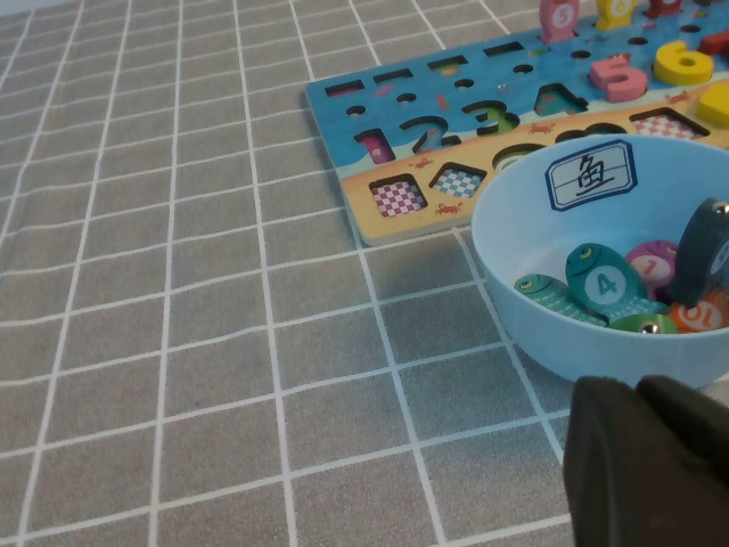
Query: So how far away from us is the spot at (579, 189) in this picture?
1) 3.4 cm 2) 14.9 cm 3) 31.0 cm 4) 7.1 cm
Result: 3
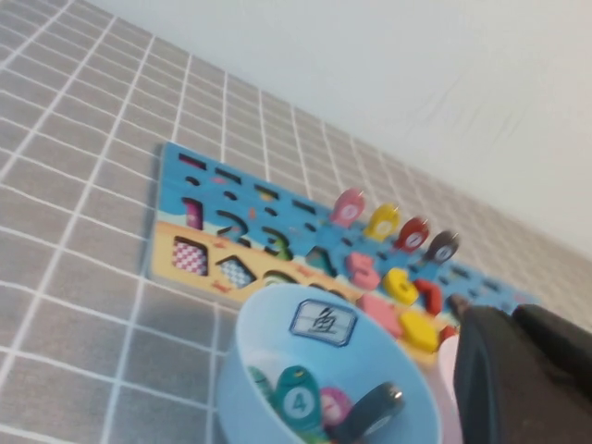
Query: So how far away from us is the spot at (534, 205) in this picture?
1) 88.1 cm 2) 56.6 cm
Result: 1
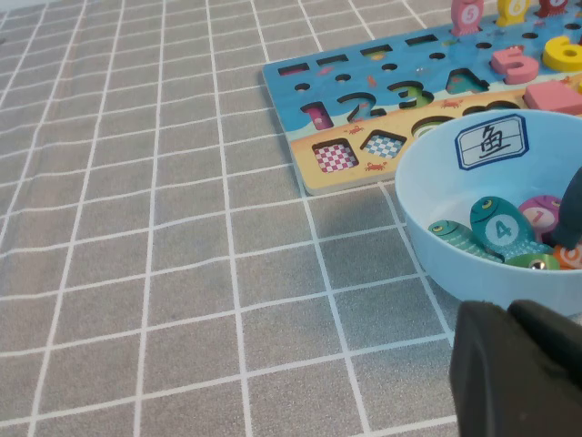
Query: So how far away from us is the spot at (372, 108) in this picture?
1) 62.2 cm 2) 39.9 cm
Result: 2
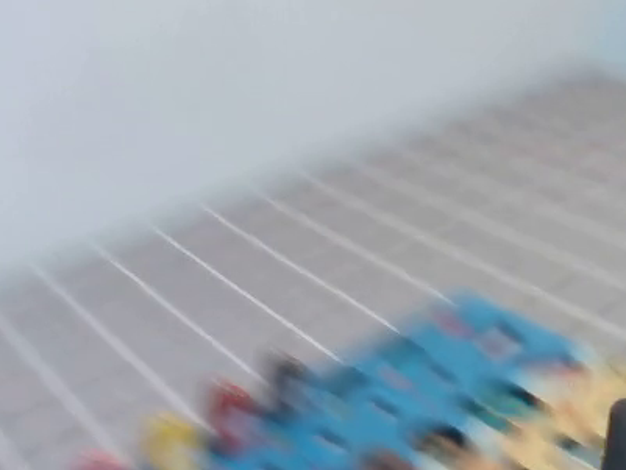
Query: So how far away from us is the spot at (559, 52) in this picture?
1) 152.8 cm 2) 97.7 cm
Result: 2
